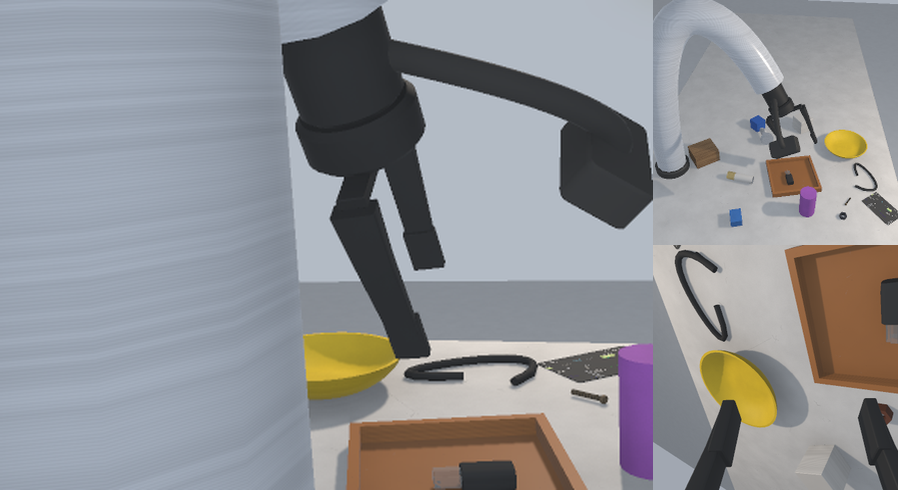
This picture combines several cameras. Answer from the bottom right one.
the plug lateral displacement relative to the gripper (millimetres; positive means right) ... 65
